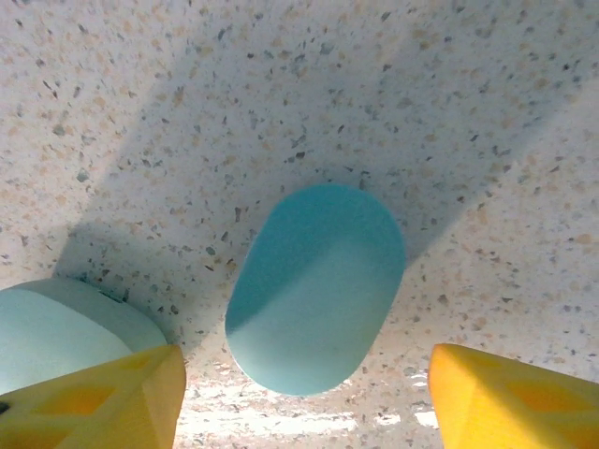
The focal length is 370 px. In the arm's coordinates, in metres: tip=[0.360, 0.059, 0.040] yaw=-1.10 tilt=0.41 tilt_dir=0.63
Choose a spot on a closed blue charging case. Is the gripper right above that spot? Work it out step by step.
Closed blue charging case: at (315, 285)
Where the gripper would land: (307, 358)
Error right in the picture ≈ 0.003 m
Error up in the picture ≈ 0.020 m
Picture right, in the arm's axes = (cos(yaw), sin(yaw)) = (cos(-1.10), sin(-1.10)) = (0.454, -0.891)
Picture up, in the arm's axes = (-sin(yaw), cos(yaw)) = (0.891, 0.454)
Move = error right × picture right + error up × picture up = 0.003 × (0.454, -0.891) + 0.020 × (0.891, 0.454) = (0.019, 0.006) m
Goal = tip + move = (0.360, 0.059) + (0.019, 0.006) = (0.379, 0.065) m
Distance to move = √(0.019² + 0.006²) = 0.01992 m
Lined up (within 0.02 m)? 0.01992 < 0.02, so yes
